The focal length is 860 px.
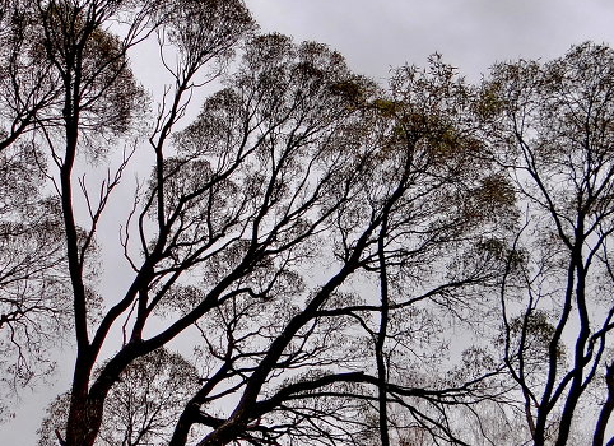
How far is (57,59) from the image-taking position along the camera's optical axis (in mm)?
13461

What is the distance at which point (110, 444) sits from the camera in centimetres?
1510

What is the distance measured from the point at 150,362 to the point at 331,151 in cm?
501

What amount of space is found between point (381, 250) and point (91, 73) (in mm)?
5198

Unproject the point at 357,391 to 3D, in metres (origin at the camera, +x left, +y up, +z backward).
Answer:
(-0.78, -2.63, -13.14)

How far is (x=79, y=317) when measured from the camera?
42.0 ft

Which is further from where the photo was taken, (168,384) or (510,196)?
(168,384)

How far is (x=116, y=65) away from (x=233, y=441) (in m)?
6.10

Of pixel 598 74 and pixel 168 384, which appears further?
pixel 168 384

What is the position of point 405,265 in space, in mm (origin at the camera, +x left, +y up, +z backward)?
(-1503, -661, -13006)

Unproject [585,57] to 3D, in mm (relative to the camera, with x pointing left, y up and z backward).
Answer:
(-4005, 2339, -12543)

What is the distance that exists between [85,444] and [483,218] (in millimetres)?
6731

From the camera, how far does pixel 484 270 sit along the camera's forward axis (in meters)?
12.9

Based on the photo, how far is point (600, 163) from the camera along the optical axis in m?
12.5

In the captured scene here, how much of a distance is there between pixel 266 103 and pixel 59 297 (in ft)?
15.4

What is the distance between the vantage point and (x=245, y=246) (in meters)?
14.3

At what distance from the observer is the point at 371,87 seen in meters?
13.8

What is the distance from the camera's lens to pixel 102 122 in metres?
13.9

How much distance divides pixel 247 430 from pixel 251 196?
3835mm

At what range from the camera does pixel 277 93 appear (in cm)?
1428
